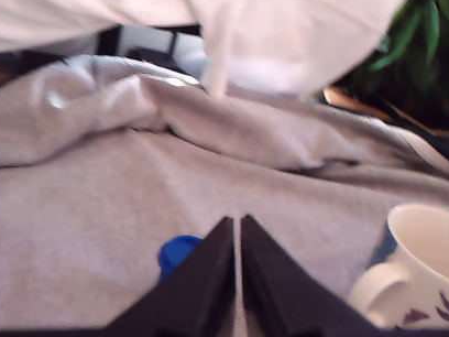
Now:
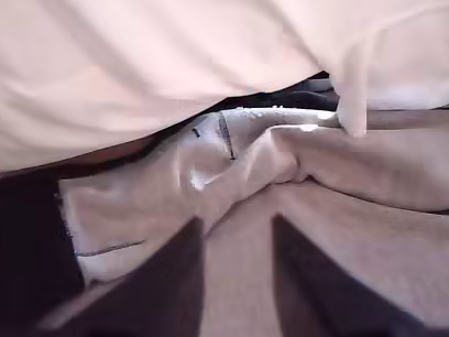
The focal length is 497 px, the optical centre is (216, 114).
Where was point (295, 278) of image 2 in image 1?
on the gripper
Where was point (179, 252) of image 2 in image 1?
on the gripper
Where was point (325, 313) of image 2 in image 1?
on the gripper
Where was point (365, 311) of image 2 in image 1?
on the gripper
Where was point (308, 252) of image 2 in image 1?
on the gripper
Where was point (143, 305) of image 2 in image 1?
on the gripper
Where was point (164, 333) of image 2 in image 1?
on the gripper
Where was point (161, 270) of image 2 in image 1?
on the gripper
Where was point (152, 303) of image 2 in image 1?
on the gripper
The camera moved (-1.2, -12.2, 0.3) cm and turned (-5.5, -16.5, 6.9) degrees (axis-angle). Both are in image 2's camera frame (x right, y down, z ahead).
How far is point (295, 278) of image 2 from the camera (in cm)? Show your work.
Match in image 1: it moves with the camera, so can't triangulate
Estimated depth ≈ 9.8 cm
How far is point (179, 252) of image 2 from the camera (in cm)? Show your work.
Match in image 1: it moves with the camera, so can't triangulate
Estimated depth ≈ 10.8 cm
